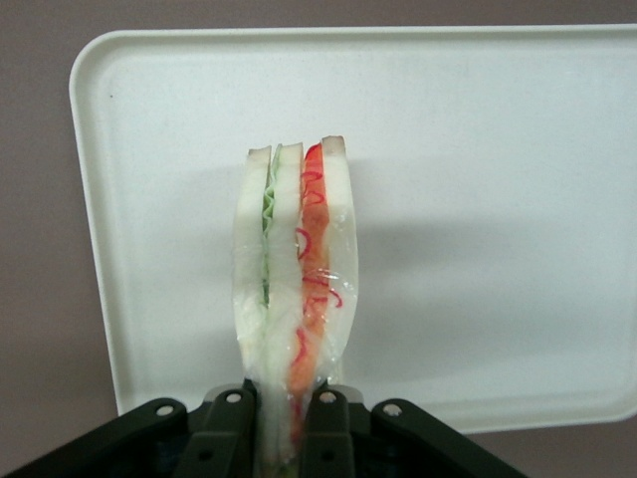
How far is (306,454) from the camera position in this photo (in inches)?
3.41

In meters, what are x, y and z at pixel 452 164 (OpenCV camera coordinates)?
(0.085, -0.051, 0.249)

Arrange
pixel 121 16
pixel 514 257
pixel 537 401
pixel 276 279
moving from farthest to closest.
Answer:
pixel 537 401
pixel 514 257
pixel 121 16
pixel 276 279

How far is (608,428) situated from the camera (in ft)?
0.982

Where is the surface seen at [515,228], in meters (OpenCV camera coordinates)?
(0.132, -0.011, 0.261)

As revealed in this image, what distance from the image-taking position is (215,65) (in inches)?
8.96

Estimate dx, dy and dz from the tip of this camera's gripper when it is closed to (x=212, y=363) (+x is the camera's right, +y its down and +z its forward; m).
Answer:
(-0.062, 0.029, 0.100)

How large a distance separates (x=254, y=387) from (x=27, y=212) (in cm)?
20.5

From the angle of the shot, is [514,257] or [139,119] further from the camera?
[514,257]

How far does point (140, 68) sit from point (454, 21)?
0.623ft

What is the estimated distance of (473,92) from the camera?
0.793ft

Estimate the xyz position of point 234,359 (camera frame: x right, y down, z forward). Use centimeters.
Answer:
(-6.0, 7.9, 26.4)

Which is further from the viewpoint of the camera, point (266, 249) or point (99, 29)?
point (99, 29)

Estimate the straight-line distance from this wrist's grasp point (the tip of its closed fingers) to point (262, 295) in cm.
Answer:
4.9

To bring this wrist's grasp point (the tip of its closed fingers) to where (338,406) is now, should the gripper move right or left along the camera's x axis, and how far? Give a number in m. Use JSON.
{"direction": "right", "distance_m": 0.017}

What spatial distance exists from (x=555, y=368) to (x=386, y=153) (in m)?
0.204

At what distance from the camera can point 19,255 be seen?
0.795ft

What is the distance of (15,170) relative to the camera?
0.763 feet

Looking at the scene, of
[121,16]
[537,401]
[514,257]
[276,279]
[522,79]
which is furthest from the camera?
[537,401]

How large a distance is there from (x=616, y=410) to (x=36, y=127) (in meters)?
0.449

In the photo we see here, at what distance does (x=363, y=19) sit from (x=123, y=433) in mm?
238

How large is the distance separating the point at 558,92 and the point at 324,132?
15.3 cm

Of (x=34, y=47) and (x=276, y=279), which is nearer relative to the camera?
(x=276, y=279)

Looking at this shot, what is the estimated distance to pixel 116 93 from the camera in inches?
8.90

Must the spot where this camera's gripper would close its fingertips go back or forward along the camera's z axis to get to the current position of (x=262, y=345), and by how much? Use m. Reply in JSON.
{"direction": "back", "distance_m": 0.040}

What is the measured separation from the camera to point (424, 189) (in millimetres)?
251

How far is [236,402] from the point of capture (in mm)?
115
